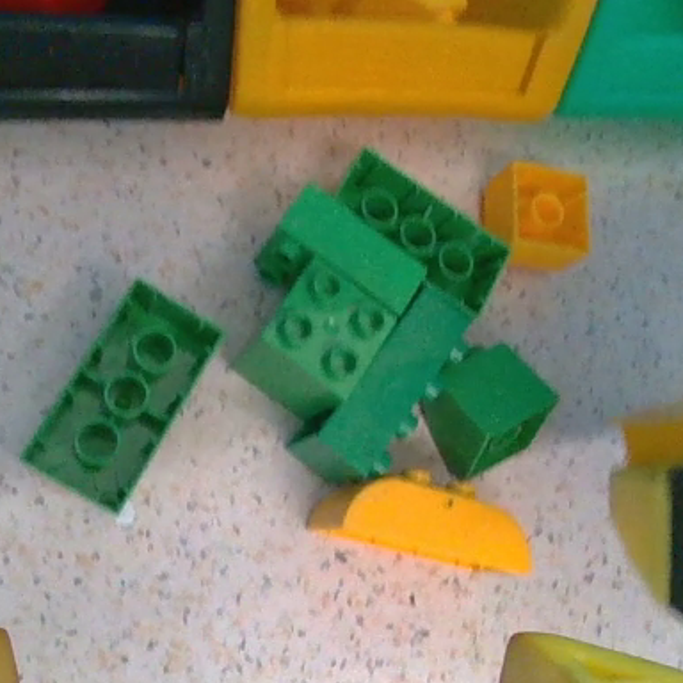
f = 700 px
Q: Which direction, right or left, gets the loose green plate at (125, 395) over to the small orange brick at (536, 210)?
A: right
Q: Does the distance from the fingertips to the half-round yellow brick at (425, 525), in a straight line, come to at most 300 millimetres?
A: yes
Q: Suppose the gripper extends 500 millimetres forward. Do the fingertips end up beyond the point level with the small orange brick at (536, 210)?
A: yes
